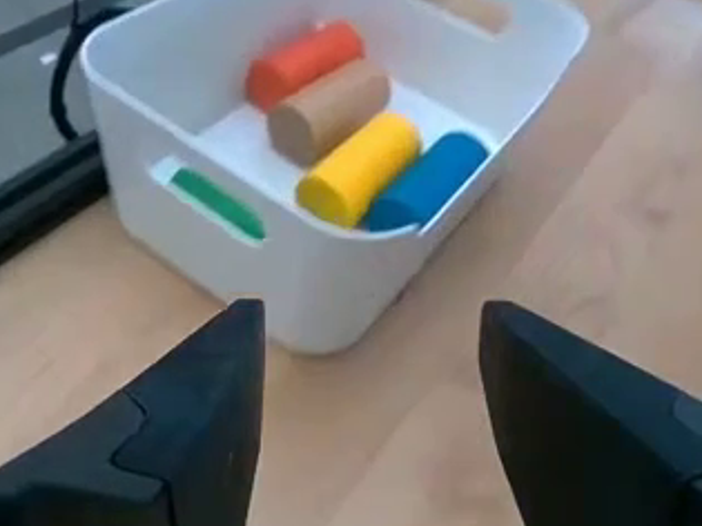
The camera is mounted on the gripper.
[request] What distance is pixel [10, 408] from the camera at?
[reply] Pixel [10, 408] sits about 24.3 centimeters away.
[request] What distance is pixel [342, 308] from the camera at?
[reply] Pixel [342, 308] sits about 25.8 centimeters away.
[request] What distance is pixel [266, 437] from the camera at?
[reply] Pixel [266, 437] sits about 25.6 centimeters away.
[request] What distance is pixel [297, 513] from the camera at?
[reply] Pixel [297, 513] sits about 24.2 centimeters away.
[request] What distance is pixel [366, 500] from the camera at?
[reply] Pixel [366, 500] sits about 25.0 centimeters away.
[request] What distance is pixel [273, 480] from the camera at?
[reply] Pixel [273, 480] sits about 24.7 centimeters away.
